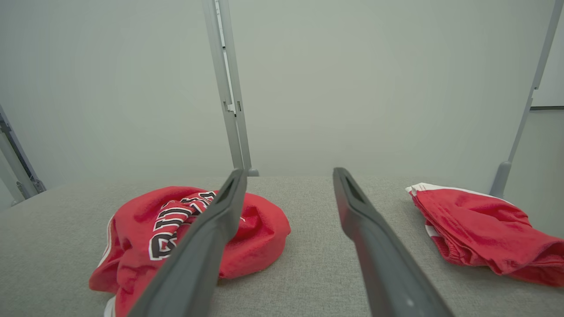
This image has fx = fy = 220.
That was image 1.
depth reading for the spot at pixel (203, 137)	846mm.
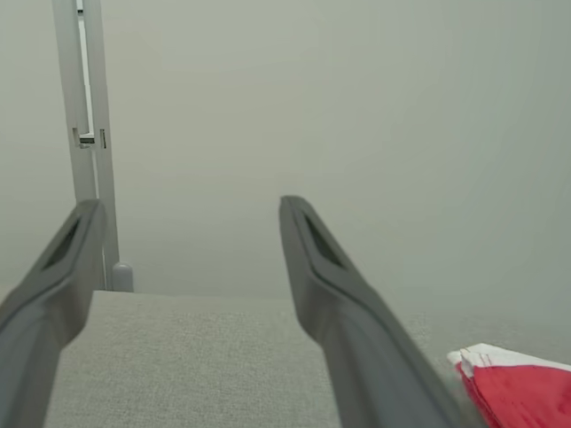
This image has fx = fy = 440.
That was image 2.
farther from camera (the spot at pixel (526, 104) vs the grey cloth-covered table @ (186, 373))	The spot at pixel (526, 104).
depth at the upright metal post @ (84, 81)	684mm.
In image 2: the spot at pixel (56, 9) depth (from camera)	637mm.
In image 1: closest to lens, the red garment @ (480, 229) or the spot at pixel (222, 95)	The red garment @ (480, 229).
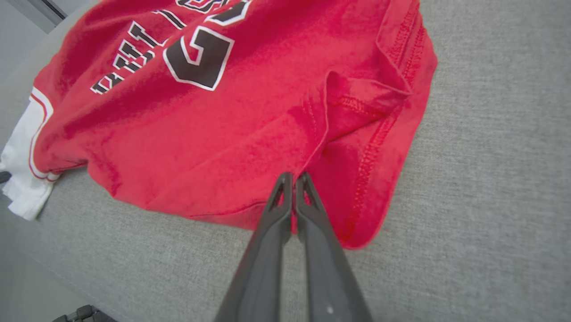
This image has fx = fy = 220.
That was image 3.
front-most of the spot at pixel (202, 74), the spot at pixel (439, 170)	The spot at pixel (439, 170).
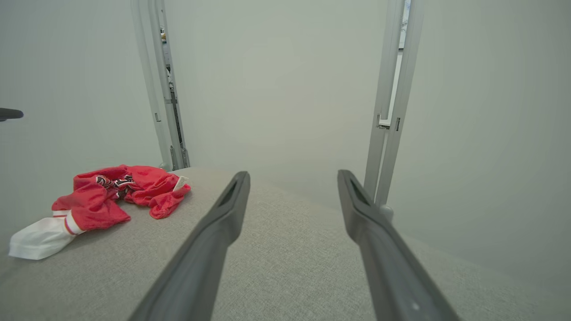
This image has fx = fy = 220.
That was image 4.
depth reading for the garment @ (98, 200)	348mm.
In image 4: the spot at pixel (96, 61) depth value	733mm.
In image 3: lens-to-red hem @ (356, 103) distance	114mm.
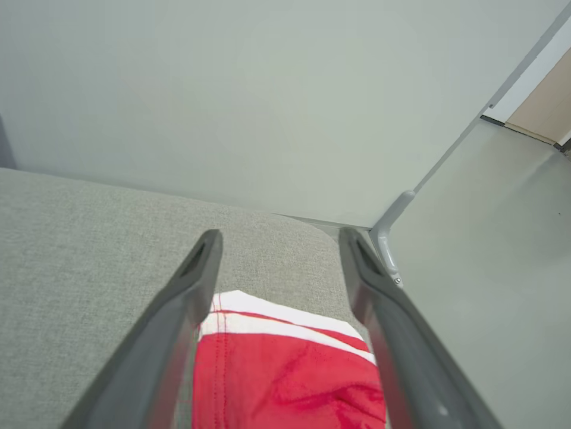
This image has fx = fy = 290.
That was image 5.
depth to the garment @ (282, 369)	193mm.
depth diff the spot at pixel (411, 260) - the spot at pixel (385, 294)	874mm.
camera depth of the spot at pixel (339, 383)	207mm.
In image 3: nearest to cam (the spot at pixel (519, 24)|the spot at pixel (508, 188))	The spot at pixel (508, 188).
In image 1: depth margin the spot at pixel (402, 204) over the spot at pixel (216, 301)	133mm.
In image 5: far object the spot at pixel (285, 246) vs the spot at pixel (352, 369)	The spot at pixel (285, 246).
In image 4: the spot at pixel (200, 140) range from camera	1159mm.
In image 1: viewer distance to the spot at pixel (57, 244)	336mm.
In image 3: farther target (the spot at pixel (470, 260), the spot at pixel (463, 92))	The spot at pixel (463, 92).
